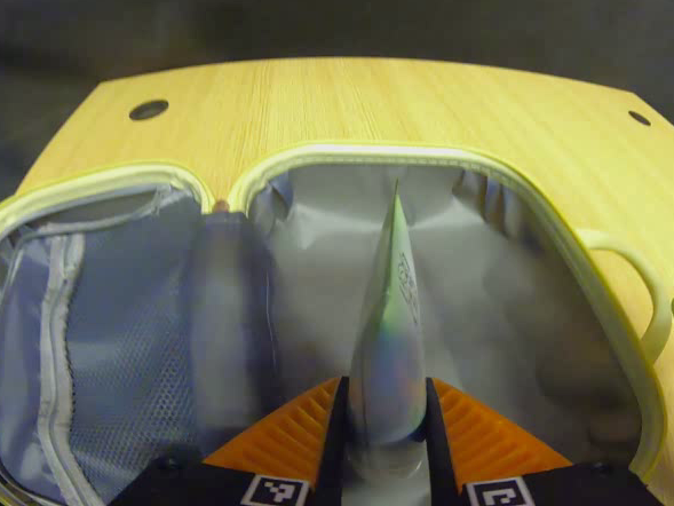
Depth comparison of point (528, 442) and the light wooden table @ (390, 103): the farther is the light wooden table @ (390, 103).
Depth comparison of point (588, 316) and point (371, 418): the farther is point (588, 316).
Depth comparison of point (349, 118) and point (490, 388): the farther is point (349, 118).
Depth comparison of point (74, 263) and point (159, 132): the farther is point (159, 132).
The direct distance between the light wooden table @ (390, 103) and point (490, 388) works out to 401 millimeters.
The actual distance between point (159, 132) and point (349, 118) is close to 240 millimeters.
